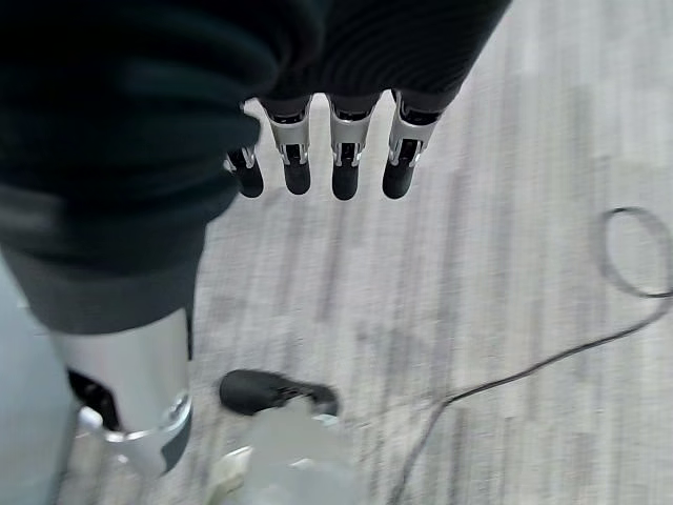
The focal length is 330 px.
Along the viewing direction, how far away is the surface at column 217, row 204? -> 0.065 m.
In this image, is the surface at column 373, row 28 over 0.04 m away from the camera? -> Yes.
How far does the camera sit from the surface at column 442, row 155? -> 0.550 m.
